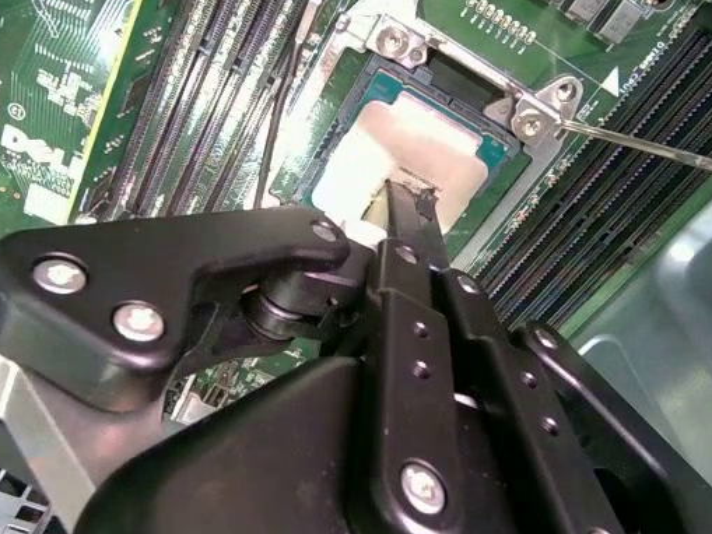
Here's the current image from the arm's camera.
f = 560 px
How far is the spot at (25, 332) from where the picture was taken in millimeters?
I'd say 65 millimetres.
How far is the thin locking lever seen at (679, 155) from where the picture was taken in millimeters?
I'd say 115 millimetres.
How far is the spot at (305, 415) from where the picture was taken in millimeters?
I'd say 74 millimetres.
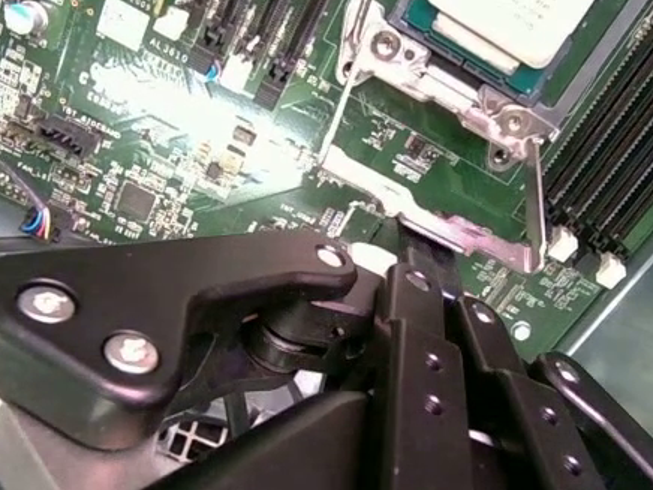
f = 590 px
How far is the cpu cover seen at (391, 195) from where the picture was taken in millimeters?
I'd say 166 millimetres.
How far is the spot at (250, 95) from where the picture was taken in millimeters?
I'd say 174 millimetres.
How far is the spot at (592, 400) from where the picture was taken in millimeters?
I'd say 109 millimetres.
